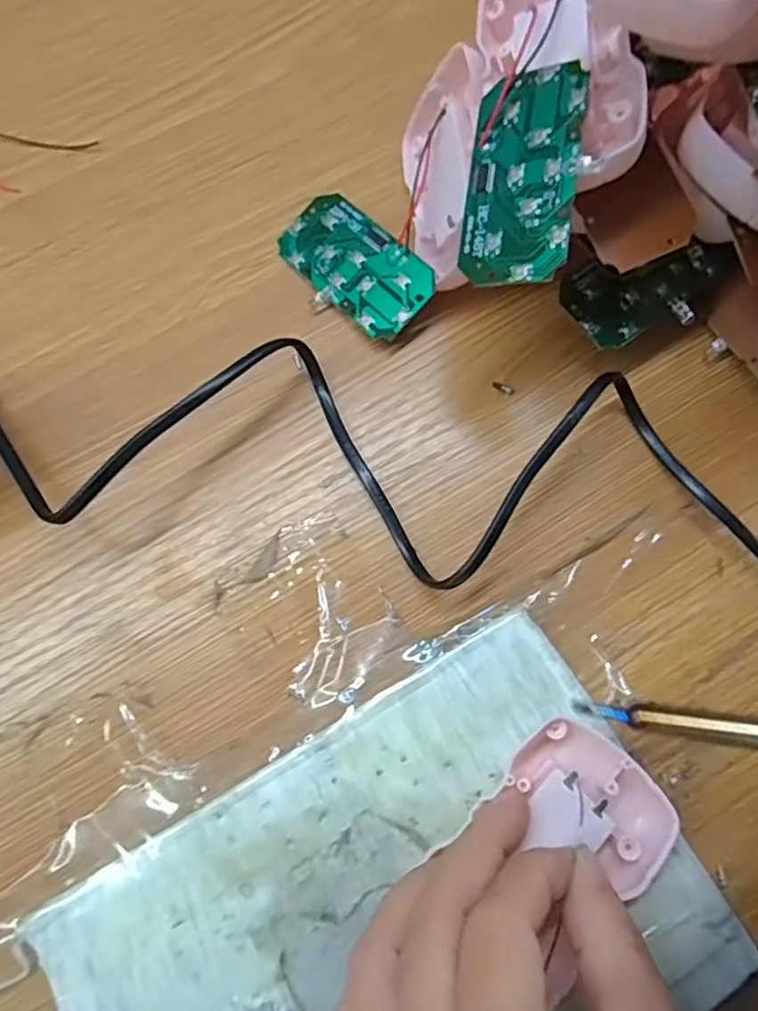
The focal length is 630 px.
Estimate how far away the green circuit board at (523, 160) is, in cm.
20.9
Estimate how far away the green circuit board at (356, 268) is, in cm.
26.9
